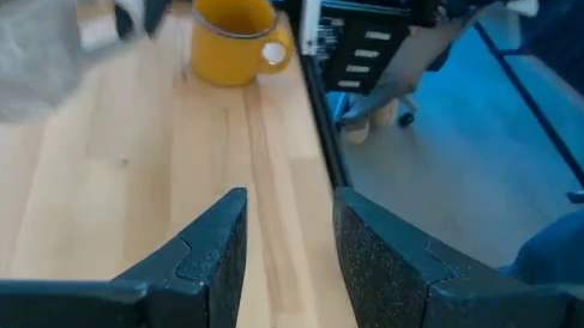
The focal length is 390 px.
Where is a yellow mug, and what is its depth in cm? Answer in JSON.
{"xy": [242, 46], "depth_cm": 48.3}
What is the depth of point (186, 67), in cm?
54.8
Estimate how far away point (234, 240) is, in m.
0.078
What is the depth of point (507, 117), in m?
2.010
